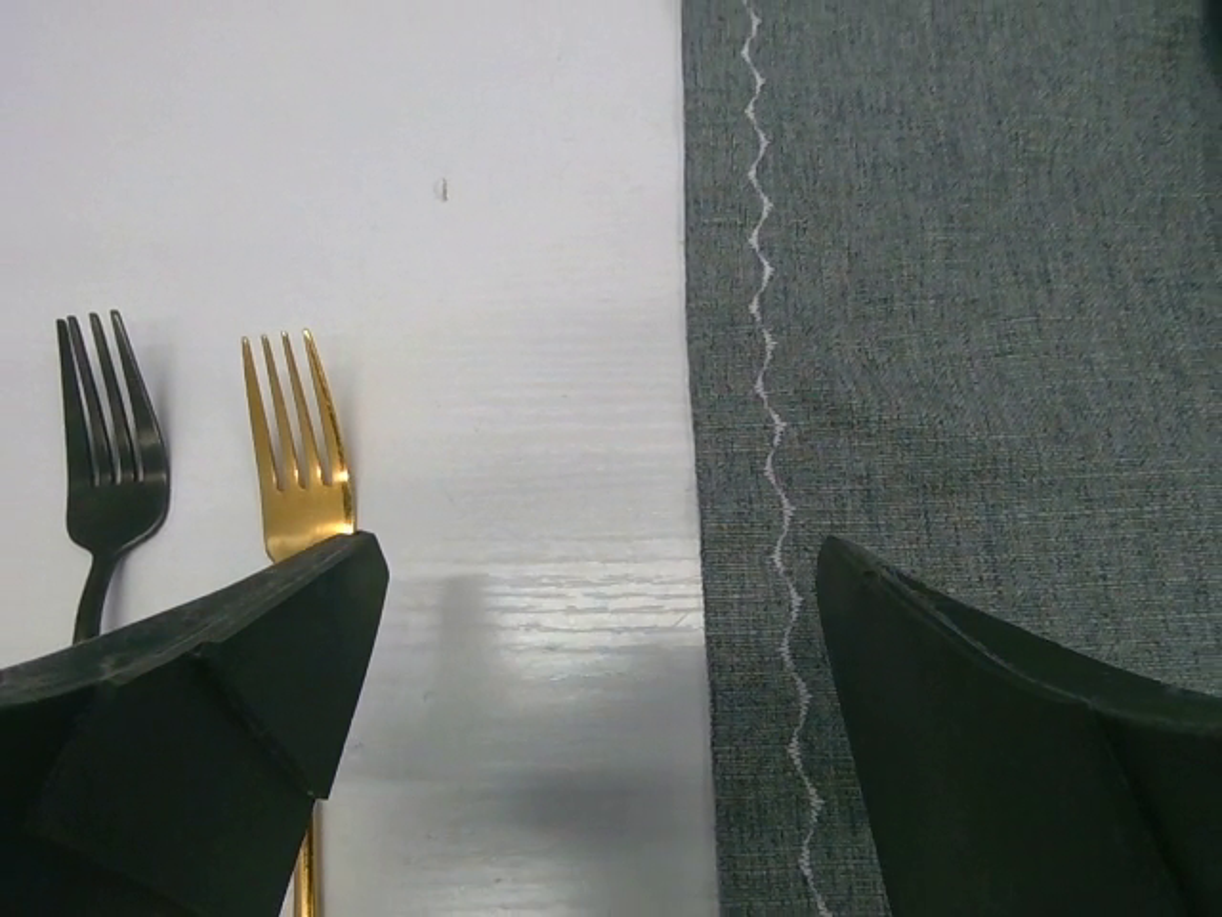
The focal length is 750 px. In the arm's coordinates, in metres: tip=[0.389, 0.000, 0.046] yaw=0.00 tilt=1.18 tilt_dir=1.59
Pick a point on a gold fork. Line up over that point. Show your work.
Gold fork: pixel (308, 501)
Spot straight below the gripper: (609, 573)
Error right in the image: about -0.077 m
Error up in the image: about 0.017 m
Image right, in the arm's axes = (cos(yaw), sin(yaw)) = (cos(0.00), sin(0.00)) = (1.000, 0.000)
Image up, in the arm's axes = (-sin(yaw), cos(yaw)) = (0.000, 1.000)
Move = error right * image right + error up * image up = -0.077 * (1.000, 0.000) + 0.017 * (0.000, 1.000) = (-0.077, 0.017) m
Goal = tip + move = (0.389, 0.000) + (-0.077, 0.017) = (0.312, 0.017) m
Length of the move = sqrt((-0.077)^2 + 0.017^2) = 0.079 m
Lined up before moving (within 0.02 m)? 0.079 >= 0.02, so no
